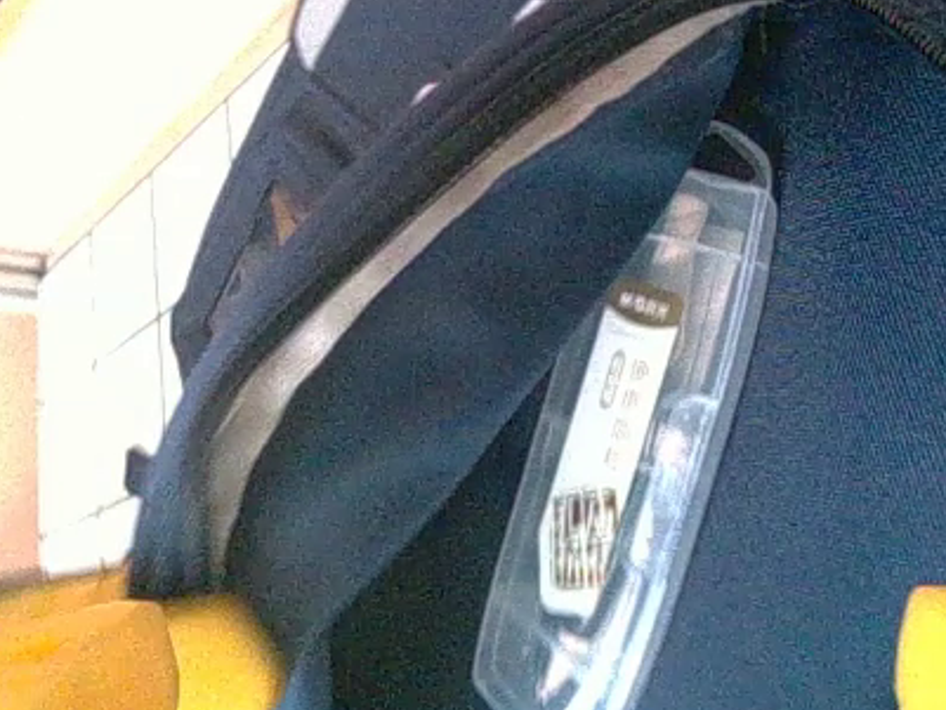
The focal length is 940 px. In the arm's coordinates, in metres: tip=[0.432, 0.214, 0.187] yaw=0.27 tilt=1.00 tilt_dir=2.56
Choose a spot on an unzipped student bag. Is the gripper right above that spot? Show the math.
Unzipped student bag: pixel (937, 319)
Going straight down, the gripper lands at: (939, 583)
Offset right in the picture ≈ 0.005 m
Offset up in the picture ≈ 0.045 m
Picture right, in the arm's axes = (cos(yaw), sin(yaw)) = (cos(0.27), sin(0.27)) = (0.964, 0.267)
Picture up, in the arm's axes = (-sin(yaw), cos(yaw)) = (-0.267, 0.964)
Move = offset right × picture right + offset up × picture up = 0.005 × (0.964, 0.267) + 0.045 × (-0.267, 0.964) = (-0.007, 0.045) m
Target = tip + move = (0.432, 0.214) + (-0.007, 0.045) = (0.425, 0.259) m
Distance to move = √((-0.007)² + 0.045²) = 0.046 m
Lined up (within 0.02 m)? 0.046 ≥ 0.02, so no
